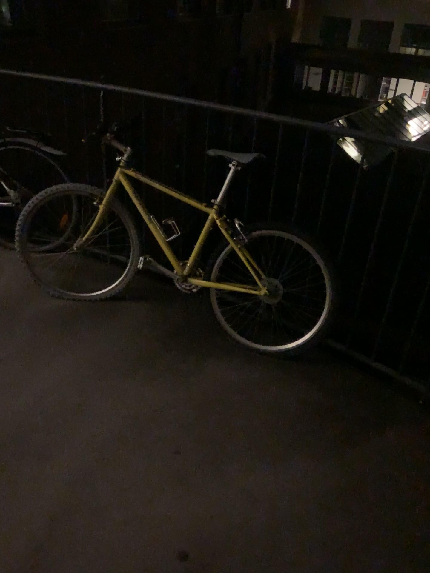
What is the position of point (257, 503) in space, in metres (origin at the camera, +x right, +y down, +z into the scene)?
(0.14, 0.73, 1.58)

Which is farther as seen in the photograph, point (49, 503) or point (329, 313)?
point (329, 313)

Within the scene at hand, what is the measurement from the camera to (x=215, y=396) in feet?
6.57

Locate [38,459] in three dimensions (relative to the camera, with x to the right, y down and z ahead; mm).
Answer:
(-619, 629, 1689)

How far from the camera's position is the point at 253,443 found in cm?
179

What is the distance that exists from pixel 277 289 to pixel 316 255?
0.84 feet

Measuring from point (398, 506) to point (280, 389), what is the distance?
0.63 metres

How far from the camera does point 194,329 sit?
7.85ft

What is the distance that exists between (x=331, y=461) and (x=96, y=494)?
830mm

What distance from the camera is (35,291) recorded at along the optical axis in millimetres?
2627

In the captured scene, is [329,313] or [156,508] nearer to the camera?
[156,508]

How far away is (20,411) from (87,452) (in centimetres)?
35

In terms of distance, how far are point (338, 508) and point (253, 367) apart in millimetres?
731

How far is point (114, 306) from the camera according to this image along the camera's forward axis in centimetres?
252

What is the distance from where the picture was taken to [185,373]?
2.12m

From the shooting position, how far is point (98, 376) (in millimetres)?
2072

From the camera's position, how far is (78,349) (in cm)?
222

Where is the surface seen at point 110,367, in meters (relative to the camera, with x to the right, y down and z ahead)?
(-0.46, 0.38, 2.12)

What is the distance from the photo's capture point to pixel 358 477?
169 cm

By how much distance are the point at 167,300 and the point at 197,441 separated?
964mm
